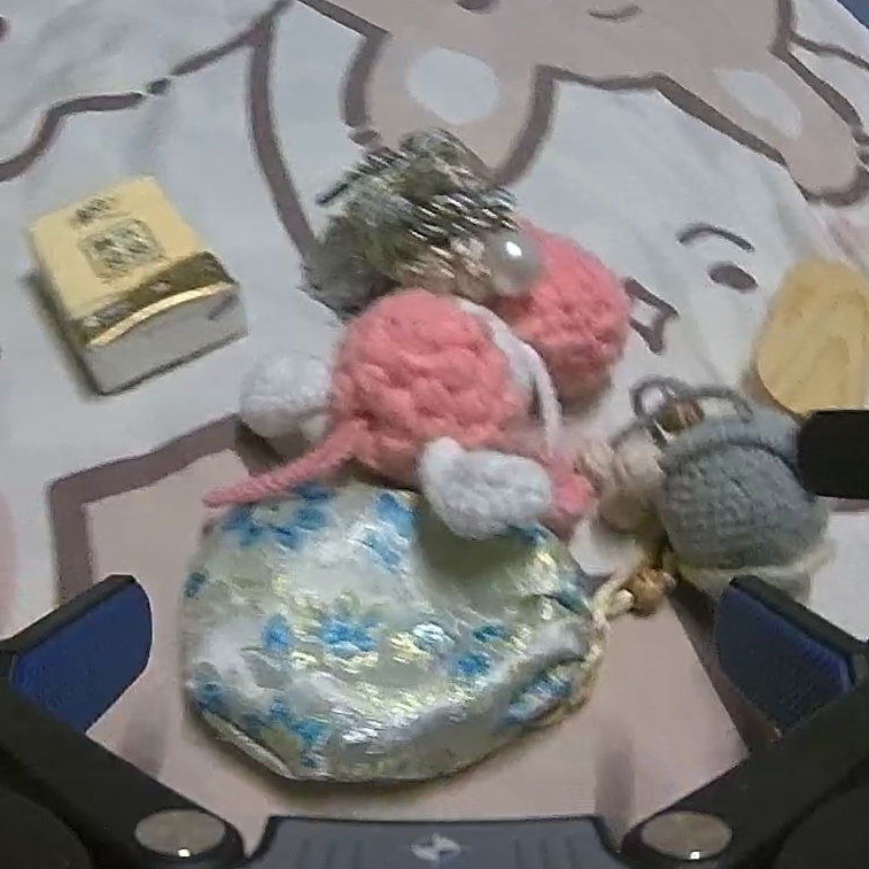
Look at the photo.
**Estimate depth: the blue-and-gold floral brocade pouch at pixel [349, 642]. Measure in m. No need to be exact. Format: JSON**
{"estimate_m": 0.19}

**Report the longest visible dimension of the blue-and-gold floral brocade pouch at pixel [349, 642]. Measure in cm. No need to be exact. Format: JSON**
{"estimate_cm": 10}

